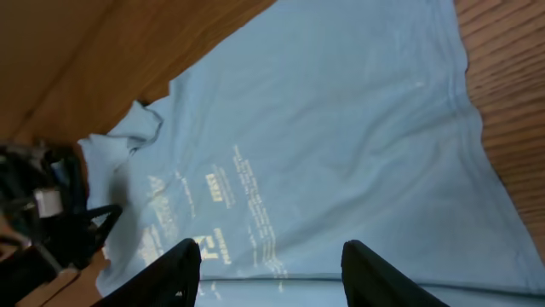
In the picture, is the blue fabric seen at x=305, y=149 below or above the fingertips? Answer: Above.
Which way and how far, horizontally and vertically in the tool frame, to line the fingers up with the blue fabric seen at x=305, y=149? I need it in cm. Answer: 3.9 cm to the right; 5.7 cm down.
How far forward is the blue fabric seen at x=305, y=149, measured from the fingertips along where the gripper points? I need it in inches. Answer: 8.6 in.
